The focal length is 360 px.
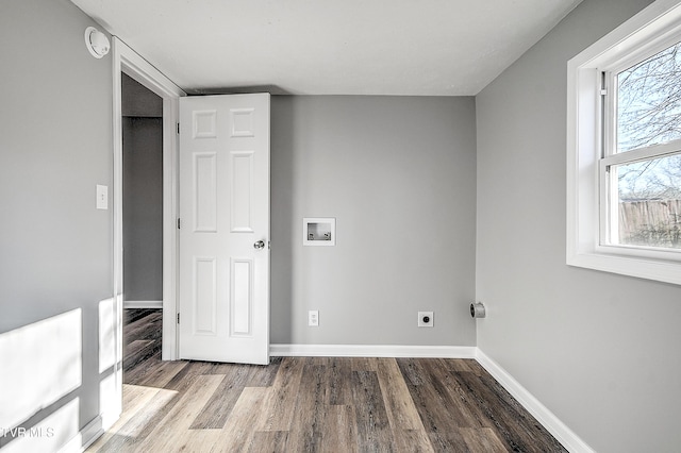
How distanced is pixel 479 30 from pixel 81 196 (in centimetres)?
228

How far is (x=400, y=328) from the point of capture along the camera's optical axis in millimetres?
3080

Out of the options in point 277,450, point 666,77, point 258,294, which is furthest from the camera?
point 258,294

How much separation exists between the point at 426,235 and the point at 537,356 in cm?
125

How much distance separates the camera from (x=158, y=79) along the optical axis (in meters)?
2.55

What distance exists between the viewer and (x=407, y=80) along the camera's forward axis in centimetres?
273

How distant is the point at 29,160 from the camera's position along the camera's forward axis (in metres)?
1.52

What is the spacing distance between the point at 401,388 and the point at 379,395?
0.19m

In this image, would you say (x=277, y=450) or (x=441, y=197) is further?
(x=441, y=197)

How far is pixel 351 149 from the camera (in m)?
3.07

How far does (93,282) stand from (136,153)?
3.26 metres

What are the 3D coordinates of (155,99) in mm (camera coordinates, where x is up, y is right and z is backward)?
(1358, -1971, -3848)

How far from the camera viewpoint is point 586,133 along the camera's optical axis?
177cm

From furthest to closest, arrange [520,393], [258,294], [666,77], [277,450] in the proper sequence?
[258,294] → [520,393] → [277,450] → [666,77]

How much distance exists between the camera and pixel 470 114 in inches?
121

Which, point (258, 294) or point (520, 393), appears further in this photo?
point (258, 294)

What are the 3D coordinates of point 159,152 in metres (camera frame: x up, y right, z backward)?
(0.95, -2.32, -4.61)

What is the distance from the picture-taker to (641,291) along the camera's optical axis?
4.68ft

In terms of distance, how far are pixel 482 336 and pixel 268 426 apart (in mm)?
1832

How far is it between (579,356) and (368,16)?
6.64ft

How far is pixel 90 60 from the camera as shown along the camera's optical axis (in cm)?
187

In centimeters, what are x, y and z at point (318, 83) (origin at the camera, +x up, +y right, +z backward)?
(112, -17, -281)

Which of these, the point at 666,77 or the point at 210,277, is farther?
the point at 210,277
